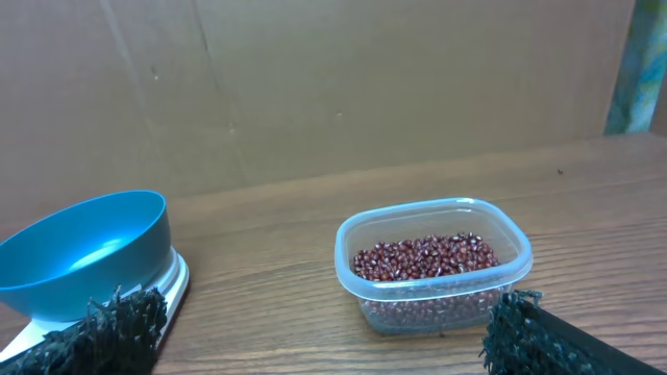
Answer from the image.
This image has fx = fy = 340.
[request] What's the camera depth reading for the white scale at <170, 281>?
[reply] 36.7 centimeters
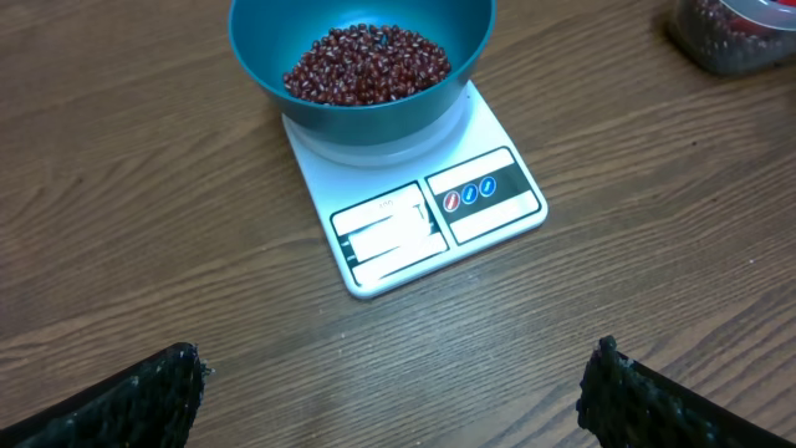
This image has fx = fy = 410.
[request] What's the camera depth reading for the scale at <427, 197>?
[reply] 28.8 centimeters
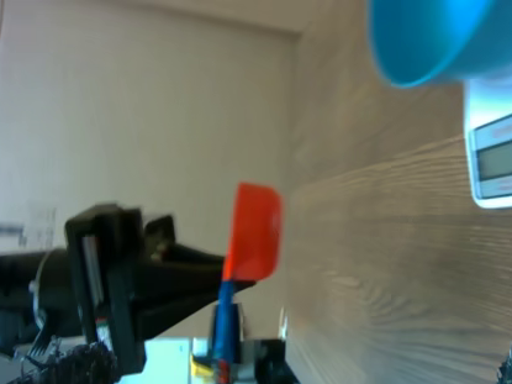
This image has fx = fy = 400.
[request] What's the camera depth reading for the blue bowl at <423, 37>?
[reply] 30.7 centimeters
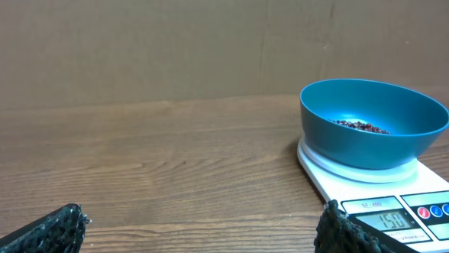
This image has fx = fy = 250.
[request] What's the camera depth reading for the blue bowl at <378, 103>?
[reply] 38.0 centimeters
